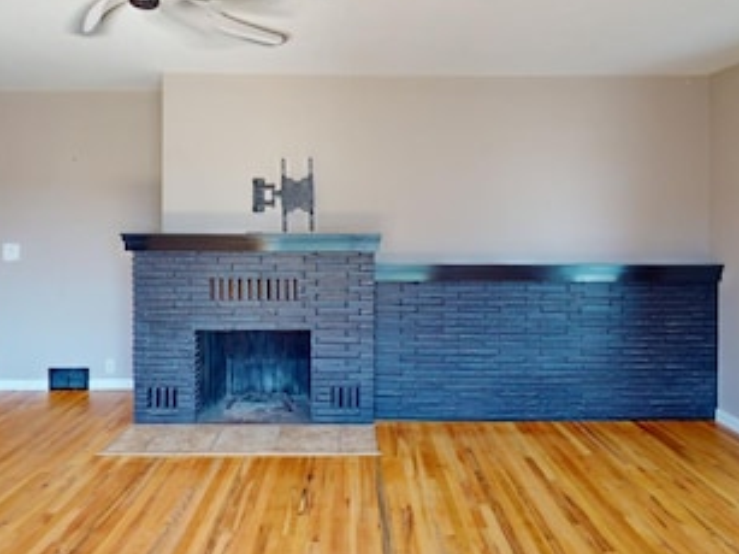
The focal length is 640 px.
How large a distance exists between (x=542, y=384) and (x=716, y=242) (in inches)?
64.3

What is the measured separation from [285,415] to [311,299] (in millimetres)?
864

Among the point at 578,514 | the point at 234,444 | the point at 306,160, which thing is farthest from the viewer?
the point at 306,160

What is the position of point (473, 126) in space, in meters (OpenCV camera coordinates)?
(0.77, -1.12, 4.77)

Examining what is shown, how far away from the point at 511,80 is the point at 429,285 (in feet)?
5.40

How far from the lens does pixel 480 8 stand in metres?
3.32

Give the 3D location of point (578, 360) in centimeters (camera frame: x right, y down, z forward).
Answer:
(150, 59, 466)

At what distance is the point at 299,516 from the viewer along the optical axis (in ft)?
9.92

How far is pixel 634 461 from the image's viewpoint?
3.80m

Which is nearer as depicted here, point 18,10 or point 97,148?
point 18,10

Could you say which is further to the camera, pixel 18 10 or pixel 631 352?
pixel 631 352

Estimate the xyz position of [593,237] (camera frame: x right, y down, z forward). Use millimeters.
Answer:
(1668, -299, 4819)

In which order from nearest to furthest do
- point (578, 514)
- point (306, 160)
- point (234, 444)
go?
point (578, 514) < point (234, 444) < point (306, 160)

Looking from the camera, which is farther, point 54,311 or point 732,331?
point 54,311

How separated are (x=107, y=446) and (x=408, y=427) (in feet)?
6.42

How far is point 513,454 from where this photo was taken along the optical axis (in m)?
3.93

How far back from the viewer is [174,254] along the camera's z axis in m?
4.42

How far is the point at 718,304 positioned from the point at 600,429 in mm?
1267

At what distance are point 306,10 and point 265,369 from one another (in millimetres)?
2754

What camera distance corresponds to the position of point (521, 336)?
183 inches

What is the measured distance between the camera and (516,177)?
4798 mm

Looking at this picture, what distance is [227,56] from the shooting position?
166 inches

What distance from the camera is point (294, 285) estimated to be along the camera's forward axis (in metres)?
4.47
